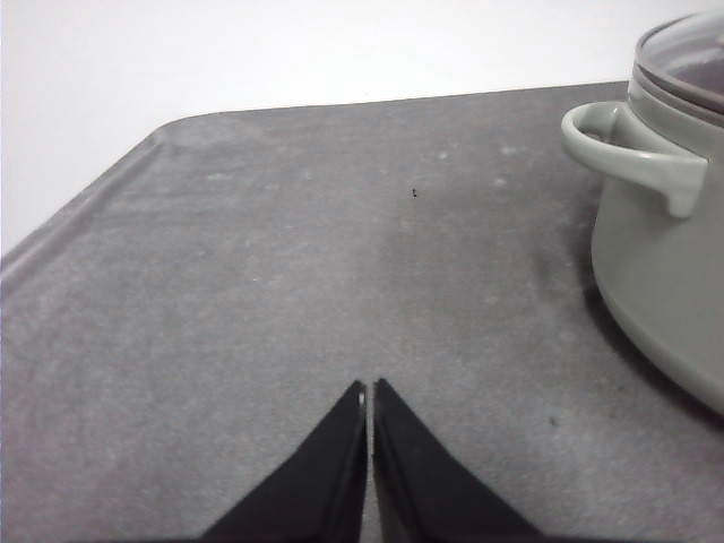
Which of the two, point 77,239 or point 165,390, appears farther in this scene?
point 77,239

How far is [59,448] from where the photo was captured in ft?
0.874

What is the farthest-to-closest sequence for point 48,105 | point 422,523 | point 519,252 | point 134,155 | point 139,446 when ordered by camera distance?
point 48,105
point 134,155
point 519,252
point 139,446
point 422,523

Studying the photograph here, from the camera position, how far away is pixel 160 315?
0.352 m

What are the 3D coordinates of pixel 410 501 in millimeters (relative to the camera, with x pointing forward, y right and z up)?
(77, 5, -34)

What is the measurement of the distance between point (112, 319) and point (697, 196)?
34.6 cm

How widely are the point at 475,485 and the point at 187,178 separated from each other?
1.746 feet

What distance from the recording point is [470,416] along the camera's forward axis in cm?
25.9

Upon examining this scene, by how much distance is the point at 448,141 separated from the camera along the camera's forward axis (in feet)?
1.873

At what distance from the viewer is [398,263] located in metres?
0.379

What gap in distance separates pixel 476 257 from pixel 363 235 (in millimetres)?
96

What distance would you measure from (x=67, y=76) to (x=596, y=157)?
2.549ft

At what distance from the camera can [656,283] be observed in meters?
0.229

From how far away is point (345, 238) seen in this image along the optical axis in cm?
41.7

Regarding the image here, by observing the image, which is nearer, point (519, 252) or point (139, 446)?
point (139, 446)

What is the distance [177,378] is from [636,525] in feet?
0.796

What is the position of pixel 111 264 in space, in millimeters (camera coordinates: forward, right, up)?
(414, -212, 5)

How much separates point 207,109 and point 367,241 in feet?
1.508

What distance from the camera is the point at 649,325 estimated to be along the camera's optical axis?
9.42 inches

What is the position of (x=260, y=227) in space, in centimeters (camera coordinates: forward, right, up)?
(44.2, -10.0, 3.7)

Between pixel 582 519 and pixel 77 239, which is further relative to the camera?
pixel 77 239

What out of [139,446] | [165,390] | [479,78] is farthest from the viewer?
[479,78]

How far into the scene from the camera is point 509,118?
2.008ft
